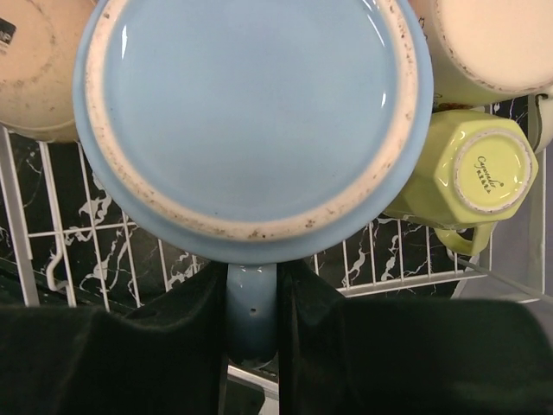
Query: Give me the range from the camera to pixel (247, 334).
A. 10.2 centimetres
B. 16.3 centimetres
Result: A
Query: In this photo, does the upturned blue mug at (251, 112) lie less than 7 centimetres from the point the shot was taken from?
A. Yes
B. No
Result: B
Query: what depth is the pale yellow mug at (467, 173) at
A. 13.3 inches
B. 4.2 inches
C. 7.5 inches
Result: C
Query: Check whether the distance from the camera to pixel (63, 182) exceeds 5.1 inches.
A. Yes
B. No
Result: A
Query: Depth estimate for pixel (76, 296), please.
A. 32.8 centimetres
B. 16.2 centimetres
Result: A
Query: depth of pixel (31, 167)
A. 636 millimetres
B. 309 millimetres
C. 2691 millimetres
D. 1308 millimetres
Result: B
